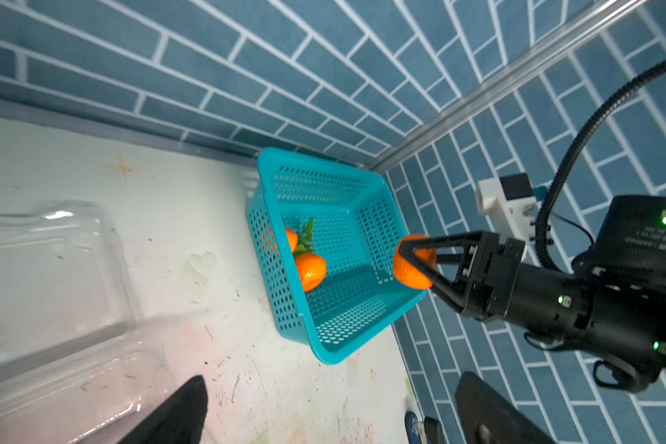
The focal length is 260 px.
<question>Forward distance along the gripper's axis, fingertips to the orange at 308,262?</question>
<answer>I'd say 25.8 cm.</answer>
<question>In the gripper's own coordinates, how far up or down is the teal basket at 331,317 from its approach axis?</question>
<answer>The gripper should go 23.8 cm down.</answer>
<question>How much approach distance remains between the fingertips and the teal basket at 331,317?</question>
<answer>I'd say 27.2 cm.</answer>
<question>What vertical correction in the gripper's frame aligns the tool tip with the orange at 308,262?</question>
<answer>Move 12.2 cm down.</answer>
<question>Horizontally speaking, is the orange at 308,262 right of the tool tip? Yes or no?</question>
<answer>no</answer>
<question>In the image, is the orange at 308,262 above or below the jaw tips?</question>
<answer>The orange at 308,262 appears above the jaw tips in the image.</answer>
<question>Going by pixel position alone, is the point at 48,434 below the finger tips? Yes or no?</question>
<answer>Yes.</answer>
